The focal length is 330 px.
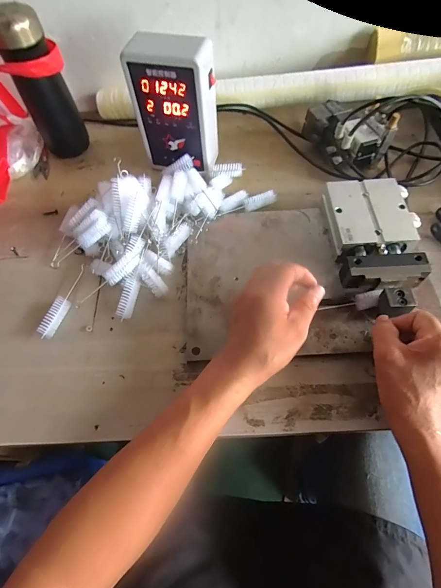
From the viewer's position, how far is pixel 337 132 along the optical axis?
51.2 centimetres

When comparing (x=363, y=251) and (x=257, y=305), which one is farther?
(x=363, y=251)

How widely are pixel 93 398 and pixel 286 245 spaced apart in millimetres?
316

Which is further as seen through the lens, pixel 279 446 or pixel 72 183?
pixel 279 446

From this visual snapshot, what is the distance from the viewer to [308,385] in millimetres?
383

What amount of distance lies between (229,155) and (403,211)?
12.12 inches

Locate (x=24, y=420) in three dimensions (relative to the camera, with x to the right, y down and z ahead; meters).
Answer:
(-0.222, 0.143, 0.375)

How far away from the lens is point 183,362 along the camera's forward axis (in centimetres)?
40.1

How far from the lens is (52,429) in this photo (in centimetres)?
37.0

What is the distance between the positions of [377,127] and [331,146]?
0.07m

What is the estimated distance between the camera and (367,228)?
427 mm

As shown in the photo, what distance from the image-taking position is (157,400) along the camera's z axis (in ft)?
1.24

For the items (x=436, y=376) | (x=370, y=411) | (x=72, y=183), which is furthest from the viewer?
(x=72, y=183)

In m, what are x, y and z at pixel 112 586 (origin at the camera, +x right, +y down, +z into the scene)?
(-0.094, 0.255, 0.289)

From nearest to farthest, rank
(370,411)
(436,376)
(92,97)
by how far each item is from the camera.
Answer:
(436,376) → (370,411) → (92,97)

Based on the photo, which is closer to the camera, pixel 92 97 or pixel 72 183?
pixel 72 183

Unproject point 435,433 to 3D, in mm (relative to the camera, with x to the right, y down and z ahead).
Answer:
(193, 125, 298)

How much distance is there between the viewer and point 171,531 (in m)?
0.49

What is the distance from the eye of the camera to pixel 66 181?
22.43 inches

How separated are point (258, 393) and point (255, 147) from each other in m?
0.45

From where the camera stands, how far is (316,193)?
540mm

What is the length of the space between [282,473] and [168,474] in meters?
0.77

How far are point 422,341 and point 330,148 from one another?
0.36m
